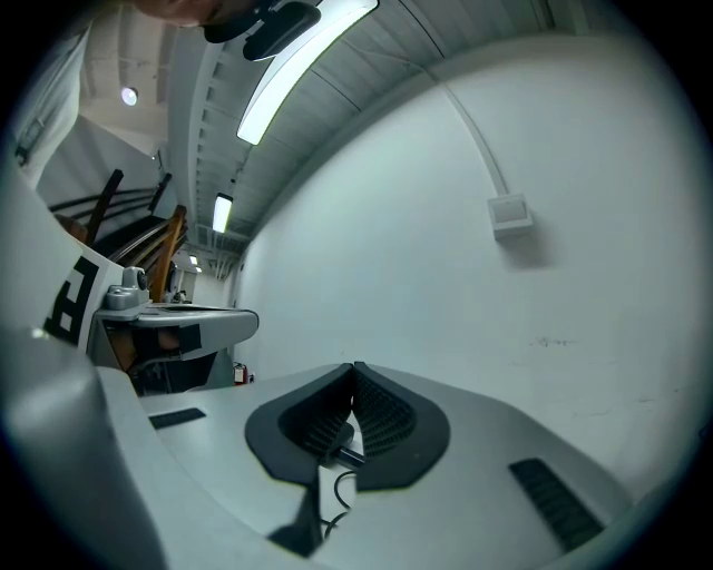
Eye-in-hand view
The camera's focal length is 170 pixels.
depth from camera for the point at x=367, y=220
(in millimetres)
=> 643
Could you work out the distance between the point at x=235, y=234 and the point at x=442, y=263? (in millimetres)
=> 3779
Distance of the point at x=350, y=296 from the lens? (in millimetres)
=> 629
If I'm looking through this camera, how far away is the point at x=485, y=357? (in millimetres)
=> 291
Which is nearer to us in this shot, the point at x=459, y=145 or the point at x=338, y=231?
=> point at x=459, y=145
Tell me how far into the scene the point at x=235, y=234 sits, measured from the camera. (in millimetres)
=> 2915
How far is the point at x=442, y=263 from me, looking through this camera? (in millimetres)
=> 404
